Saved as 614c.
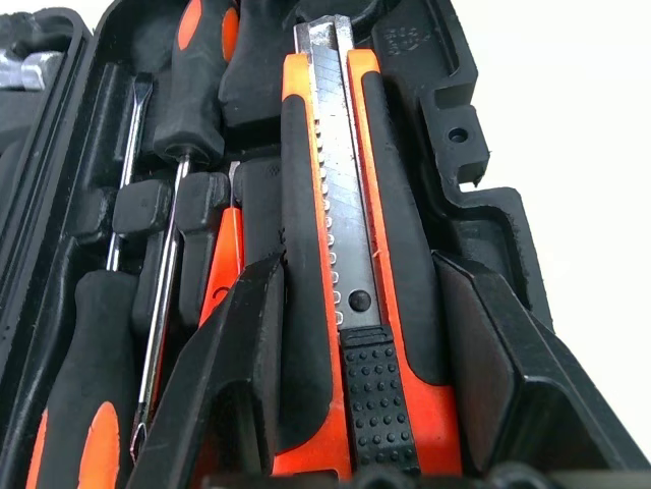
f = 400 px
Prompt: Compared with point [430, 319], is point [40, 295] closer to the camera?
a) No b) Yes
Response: a)

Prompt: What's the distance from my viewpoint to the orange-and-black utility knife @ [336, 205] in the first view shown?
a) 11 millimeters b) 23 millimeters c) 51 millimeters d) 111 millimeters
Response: d)

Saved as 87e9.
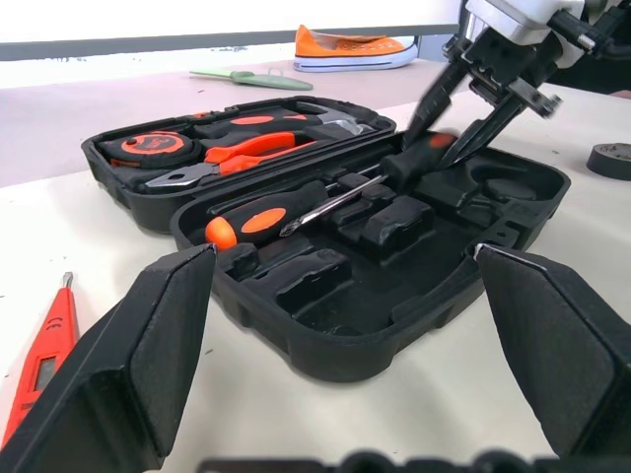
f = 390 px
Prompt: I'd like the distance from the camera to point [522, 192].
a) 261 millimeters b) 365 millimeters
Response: a)

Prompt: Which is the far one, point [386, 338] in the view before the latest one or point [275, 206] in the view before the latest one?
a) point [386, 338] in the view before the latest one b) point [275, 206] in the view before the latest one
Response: b)

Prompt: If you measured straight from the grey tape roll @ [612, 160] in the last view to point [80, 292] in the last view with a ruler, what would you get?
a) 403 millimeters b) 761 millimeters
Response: a)

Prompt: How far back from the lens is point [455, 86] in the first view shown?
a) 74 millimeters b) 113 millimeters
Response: b)

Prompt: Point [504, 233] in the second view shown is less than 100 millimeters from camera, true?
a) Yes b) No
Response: b)

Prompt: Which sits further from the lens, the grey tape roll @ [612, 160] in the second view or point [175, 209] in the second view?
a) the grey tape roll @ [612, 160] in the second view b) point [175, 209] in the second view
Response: a)

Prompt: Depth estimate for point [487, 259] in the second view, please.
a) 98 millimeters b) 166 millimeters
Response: a)

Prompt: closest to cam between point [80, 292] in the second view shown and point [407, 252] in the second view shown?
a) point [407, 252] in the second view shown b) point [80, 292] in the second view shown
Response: b)

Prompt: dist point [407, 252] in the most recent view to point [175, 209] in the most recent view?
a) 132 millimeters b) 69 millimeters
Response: a)

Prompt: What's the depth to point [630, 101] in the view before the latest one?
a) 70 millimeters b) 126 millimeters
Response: b)

